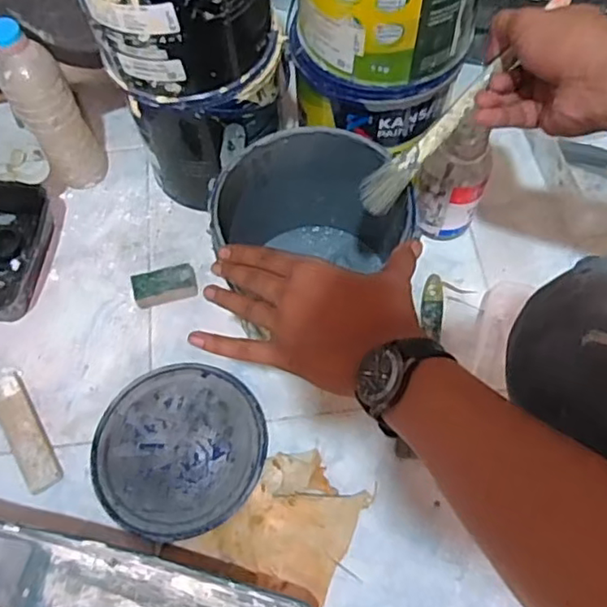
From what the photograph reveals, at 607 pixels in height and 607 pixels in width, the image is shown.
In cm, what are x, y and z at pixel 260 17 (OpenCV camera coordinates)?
(-4.2, -27.6, 58.3)

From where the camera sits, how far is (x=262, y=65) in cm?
60.5

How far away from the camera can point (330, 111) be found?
2.065 ft

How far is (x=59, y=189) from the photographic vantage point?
2.544ft

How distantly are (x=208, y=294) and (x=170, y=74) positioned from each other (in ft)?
0.698

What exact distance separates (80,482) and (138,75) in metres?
0.409

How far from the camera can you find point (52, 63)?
0.639 meters

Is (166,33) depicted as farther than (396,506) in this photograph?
No

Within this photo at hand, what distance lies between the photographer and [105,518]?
60.1cm

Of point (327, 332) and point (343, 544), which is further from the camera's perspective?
point (343, 544)

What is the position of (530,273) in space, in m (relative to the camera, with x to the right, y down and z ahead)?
(0.266, -0.035, 0.714)

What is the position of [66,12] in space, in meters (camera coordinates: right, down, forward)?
(-0.259, -0.317, 0.655)

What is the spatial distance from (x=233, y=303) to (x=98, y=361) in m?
0.260

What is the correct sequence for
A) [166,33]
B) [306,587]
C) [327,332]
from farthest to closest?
[306,587] > [166,33] > [327,332]

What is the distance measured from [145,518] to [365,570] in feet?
0.715

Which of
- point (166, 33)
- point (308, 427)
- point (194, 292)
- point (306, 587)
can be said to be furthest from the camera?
point (194, 292)

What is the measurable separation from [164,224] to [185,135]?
0.443 feet

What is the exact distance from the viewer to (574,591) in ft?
0.773

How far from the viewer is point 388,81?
58.2cm

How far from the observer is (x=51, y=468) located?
0.619 meters

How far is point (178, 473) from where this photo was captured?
61.3 cm

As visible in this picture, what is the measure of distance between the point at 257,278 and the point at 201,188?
0.289m
